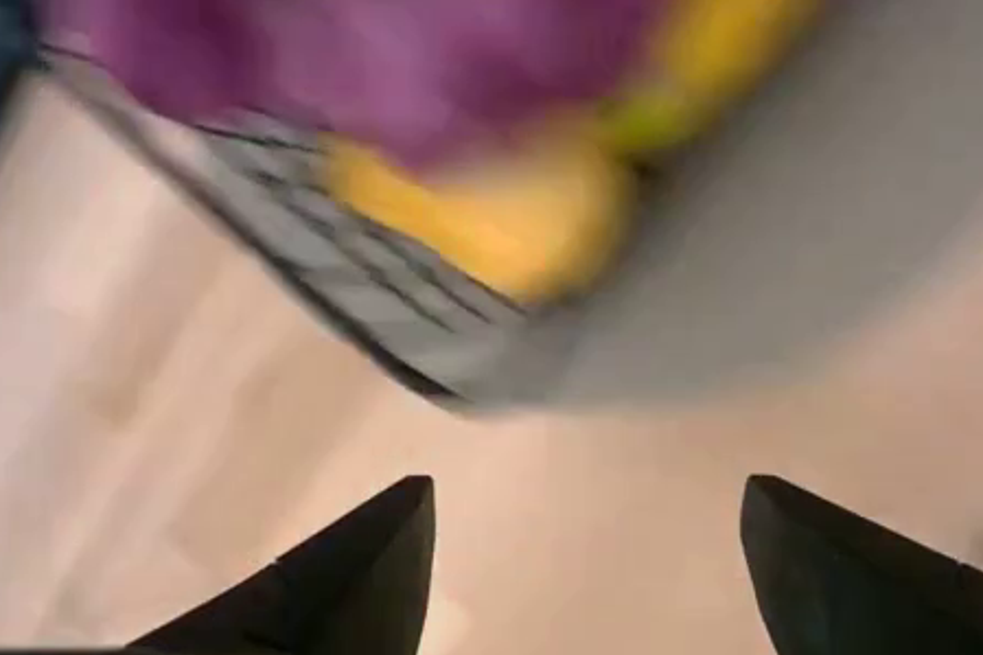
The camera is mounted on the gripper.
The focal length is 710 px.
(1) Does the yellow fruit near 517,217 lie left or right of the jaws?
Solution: left
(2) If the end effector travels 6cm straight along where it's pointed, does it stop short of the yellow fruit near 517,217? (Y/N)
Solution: Y
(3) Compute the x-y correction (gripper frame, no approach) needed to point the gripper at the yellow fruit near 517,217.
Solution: left by 1.0cm; up by 3.3cm
